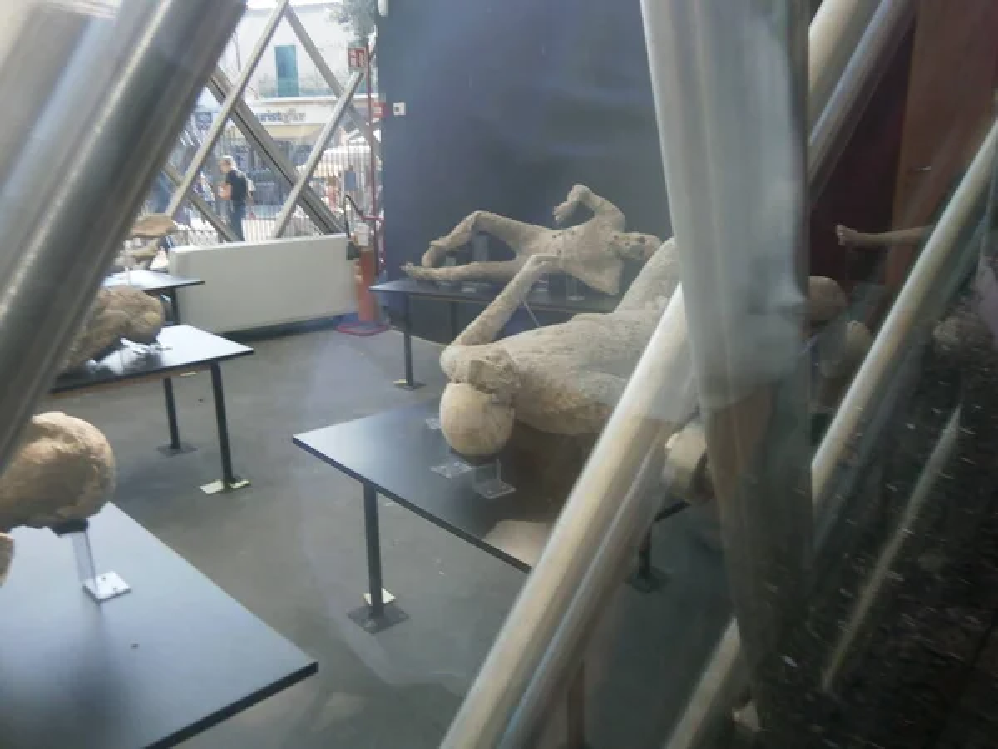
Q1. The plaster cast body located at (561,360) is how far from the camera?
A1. Roughly 4.35 metres

